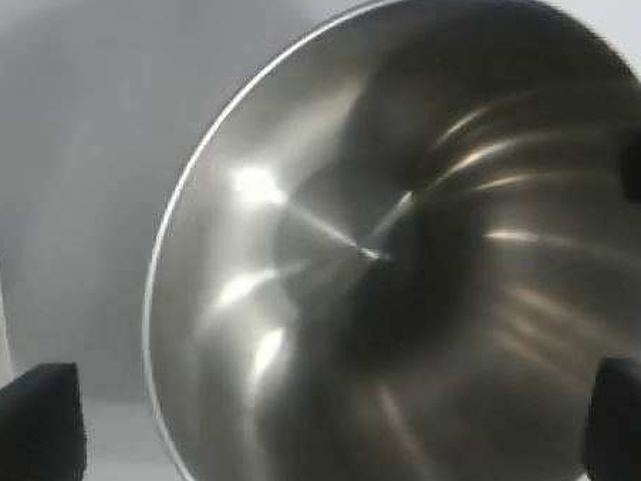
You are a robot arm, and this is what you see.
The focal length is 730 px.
the camera and the point at x=85, y=198 more than 10 cm apart? Format: JSON
=> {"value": true}
Guess how far the point at x=117, y=296 is from the lens. (in cm) Format: JSON
=> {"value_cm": 32.3}
Which is the more faraway one, the point at x=94, y=477 or the point at x=620, y=386? Format: JSON
=> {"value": "point at x=94, y=477"}
Quick one: depth of the point at x=101, y=468? (in cm) Format: JSON
=> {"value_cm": 32.6}
Camera distance of the point at x=64, y=217? (in cm) Format: JSON
=> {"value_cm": 31.2}
